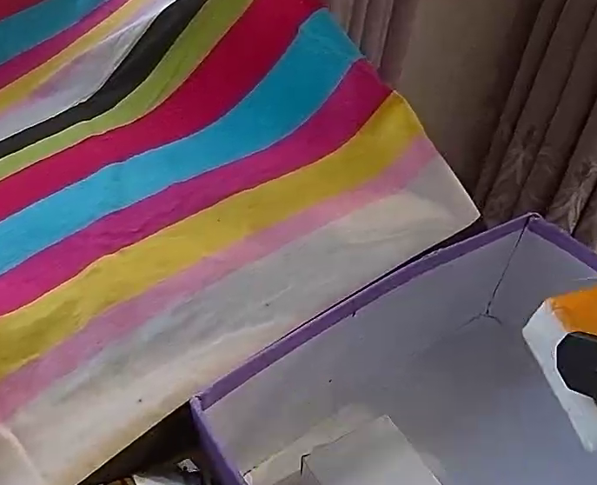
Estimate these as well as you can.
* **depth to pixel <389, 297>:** 32.6 centimetres
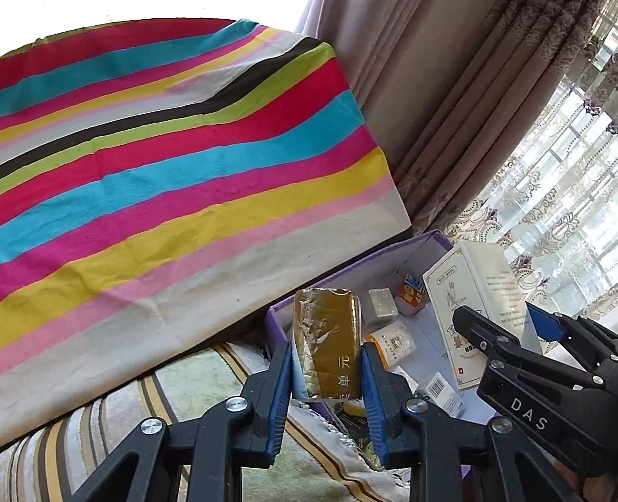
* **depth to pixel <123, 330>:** 18.5 centimetres
